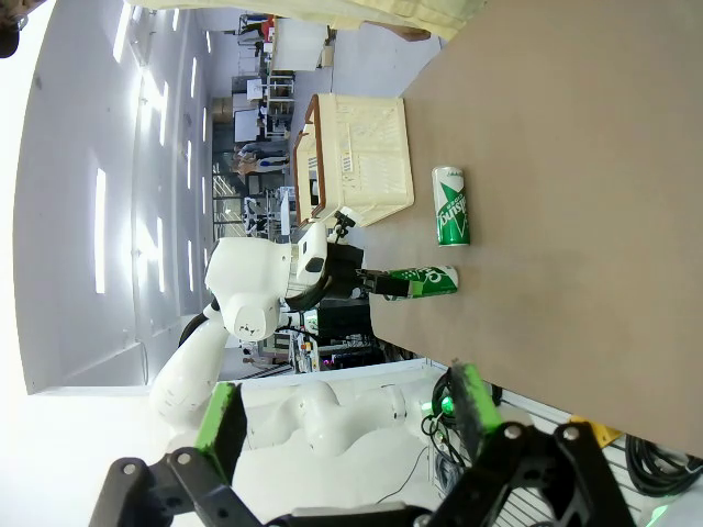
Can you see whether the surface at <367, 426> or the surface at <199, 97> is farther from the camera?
the surface at <199, 97>
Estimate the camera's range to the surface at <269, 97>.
5.23 m
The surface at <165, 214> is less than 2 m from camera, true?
no
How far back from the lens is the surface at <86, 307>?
2.62 m
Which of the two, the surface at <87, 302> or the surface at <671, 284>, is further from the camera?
the surface at <87, 302>
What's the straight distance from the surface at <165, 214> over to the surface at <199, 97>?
1.85 m
